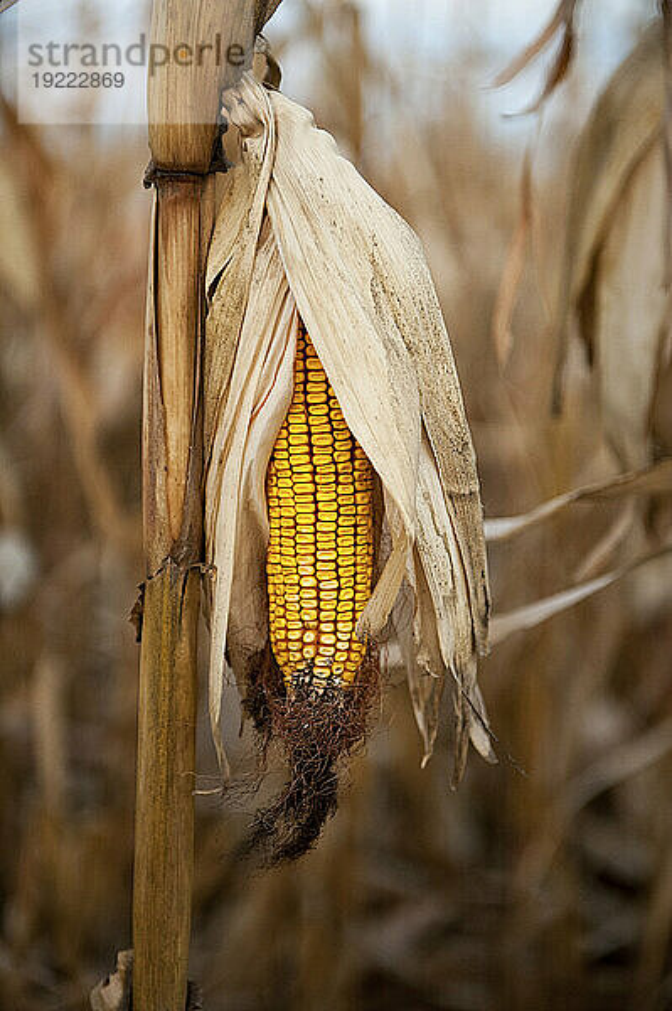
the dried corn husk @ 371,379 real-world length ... 27.2 cm.
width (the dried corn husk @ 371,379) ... 9.7 cm.
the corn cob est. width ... 4.1 cm.
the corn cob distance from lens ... 62.5 cm.
